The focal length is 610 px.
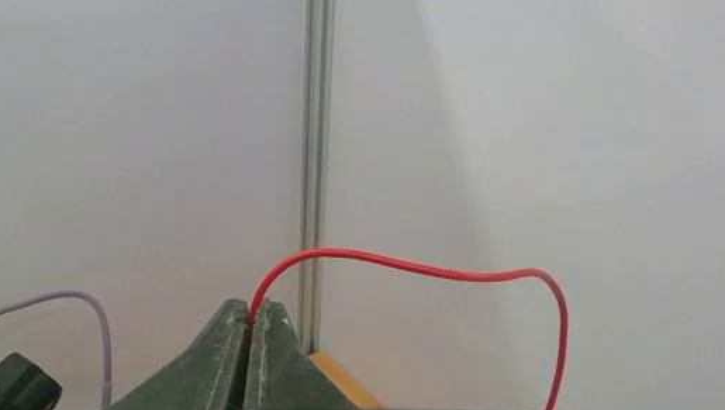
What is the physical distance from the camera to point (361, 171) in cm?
91.8

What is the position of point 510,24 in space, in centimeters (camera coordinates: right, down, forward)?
(15.0, -18.7, 67.1)

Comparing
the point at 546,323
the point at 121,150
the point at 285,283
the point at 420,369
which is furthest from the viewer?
the point at 285,283

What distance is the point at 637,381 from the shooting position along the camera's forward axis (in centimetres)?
63.4

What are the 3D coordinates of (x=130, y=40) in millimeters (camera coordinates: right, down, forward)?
(-292, -208, 737)

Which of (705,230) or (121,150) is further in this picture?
(121,150)

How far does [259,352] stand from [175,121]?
2.509ft

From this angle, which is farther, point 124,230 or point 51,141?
point 124,230

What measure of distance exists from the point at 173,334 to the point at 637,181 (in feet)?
2.250

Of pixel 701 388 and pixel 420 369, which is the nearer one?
pixel 701 388

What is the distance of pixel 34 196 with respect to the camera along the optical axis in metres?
0.725

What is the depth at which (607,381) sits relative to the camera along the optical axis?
660 millimetres

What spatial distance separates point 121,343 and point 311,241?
0.356 metres

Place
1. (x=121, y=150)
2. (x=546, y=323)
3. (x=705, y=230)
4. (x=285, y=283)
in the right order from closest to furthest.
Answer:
(x=705, y=230)
(x=546, y=323)
(x=121, y=150)
(x=285, y=283)

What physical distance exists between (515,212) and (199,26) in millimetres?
463

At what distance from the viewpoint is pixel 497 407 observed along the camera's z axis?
791 mm

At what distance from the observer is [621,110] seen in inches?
23.55

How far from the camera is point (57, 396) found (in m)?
0.597

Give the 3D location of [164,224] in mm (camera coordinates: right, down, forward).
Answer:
(-292, 28, 858)

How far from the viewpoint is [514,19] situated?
666 millimetres

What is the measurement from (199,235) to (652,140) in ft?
1.989

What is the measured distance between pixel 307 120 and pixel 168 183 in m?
0.241

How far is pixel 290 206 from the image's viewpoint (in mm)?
994
